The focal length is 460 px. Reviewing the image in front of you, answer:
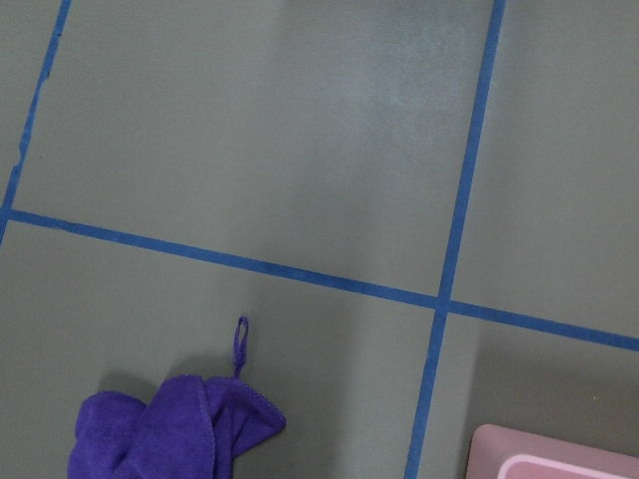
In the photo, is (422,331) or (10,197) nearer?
(422,331)

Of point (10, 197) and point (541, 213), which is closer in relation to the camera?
point (541, 213)

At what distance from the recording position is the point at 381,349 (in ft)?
1.235

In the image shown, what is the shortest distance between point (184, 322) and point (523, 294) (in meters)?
0.283

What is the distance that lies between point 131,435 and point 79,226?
0.188 m

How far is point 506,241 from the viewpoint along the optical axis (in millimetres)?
376

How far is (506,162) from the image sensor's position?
15.09 inches

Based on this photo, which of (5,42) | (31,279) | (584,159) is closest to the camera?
(584,159)

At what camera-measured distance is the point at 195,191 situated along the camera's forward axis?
0.408 meters

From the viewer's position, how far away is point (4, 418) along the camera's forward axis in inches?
15.90

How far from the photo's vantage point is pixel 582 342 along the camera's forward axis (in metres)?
0.361

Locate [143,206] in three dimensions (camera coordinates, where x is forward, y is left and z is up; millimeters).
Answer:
(411, 158, 28)

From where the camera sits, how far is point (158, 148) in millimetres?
416

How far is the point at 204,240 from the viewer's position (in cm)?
40.2

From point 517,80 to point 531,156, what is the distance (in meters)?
0.067

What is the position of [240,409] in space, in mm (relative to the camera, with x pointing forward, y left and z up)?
(367, 64, -137)

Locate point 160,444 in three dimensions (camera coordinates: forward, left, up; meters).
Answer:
(0.332, 0.116, -0.149)

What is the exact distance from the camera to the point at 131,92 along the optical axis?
42.5cm

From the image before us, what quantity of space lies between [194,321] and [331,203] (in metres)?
0.156

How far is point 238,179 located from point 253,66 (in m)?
0.104

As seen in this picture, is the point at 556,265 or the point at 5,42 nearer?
the point at 556,265

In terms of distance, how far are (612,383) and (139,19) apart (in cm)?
51.4

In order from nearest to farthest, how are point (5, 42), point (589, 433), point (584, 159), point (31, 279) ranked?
point (589, 433) < point (584, 159) < point (31, 279) < point (5, 42)
